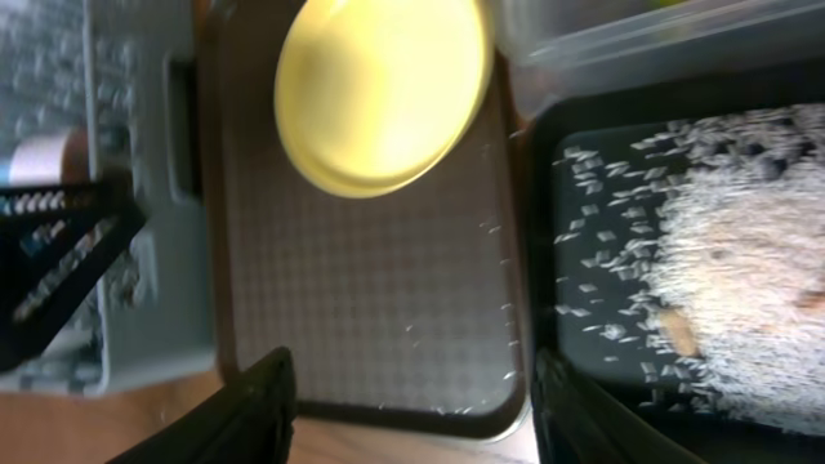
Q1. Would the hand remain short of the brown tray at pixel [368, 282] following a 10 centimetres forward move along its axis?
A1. yes

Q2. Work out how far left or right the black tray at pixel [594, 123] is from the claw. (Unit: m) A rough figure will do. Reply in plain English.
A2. Taken left-right from the claw, the black tray at pixel [594, 123] is located 0.11 metres right.

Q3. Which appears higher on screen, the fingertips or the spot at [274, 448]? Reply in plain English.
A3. The fingertips are higher in the picture.

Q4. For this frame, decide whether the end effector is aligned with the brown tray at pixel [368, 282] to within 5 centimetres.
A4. no

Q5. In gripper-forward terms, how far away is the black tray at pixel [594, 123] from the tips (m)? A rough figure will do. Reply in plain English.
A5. The axial distance from the jaws to the black tray at pixel [594, 123] is 0.19 metres.

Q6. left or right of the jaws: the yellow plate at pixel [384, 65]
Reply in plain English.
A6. Aligning the TCP with the yellow plate at pixel [384, 65] requires a shift to the left.

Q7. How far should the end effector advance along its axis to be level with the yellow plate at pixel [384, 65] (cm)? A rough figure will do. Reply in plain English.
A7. Looking down the gripper's axis, the fingertips are behind the yellow plate at pixel [384, 65] by 28 centimetres.

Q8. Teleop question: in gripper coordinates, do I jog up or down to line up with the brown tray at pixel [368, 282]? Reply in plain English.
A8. For pointing at the brown tray at pixel [368, 282], the required vertical shift in the gripper's own frame is down.

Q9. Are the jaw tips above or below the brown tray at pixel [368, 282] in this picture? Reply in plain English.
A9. In the picture, the jaw tips are below the brown tray at pixel [368, 282].

